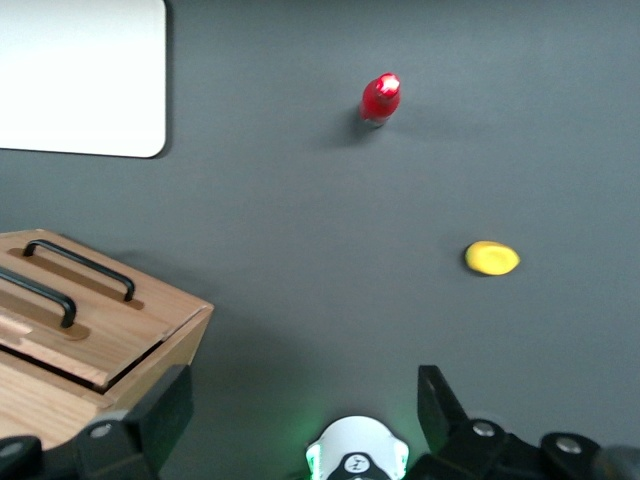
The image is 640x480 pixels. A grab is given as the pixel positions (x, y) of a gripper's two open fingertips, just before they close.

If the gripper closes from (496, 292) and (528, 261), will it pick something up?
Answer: No

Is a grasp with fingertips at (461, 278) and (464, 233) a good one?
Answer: No

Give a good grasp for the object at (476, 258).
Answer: [[486, 276], [494, 236]]

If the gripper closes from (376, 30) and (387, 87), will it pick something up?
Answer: No

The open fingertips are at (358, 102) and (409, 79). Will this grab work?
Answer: Yes

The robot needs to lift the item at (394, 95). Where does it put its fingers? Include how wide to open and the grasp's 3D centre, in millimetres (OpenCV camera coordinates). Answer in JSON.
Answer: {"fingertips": [[363, 84], [403, 107]], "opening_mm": 58, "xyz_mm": [73, -182, 482]}

